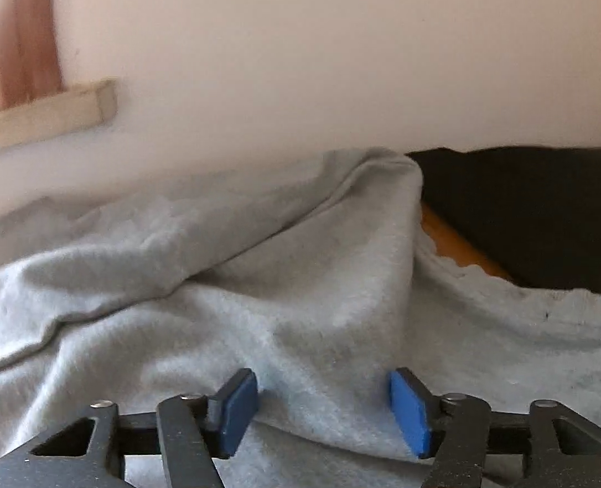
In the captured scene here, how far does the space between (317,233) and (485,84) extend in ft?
0.826

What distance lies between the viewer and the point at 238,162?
1.073 feet

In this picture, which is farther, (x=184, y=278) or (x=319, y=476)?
(x=184, y=278)

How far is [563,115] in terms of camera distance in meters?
0.355

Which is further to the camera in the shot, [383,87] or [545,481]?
[383,87]

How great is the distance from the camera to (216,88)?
29.8cm

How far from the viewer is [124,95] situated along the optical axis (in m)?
0.285

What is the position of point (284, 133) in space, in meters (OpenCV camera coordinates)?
(-0.013, -0.089, 0.323)

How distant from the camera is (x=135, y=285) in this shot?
0.546 ft

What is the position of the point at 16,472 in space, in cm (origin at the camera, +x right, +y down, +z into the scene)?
(-5.2, 3.8, 5.2)

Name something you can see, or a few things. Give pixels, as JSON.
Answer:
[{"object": "black garment", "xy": [564, 211]}, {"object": "wooden counter", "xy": [459, 244]}]

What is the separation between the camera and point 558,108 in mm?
351

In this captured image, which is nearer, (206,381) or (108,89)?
(206,381)

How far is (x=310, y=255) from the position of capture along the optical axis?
0.606ft

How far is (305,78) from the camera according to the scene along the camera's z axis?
30.5 centimetres

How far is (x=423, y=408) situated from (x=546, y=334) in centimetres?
9.7

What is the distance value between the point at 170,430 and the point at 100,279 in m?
0.110

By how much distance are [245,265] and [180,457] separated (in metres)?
0.119
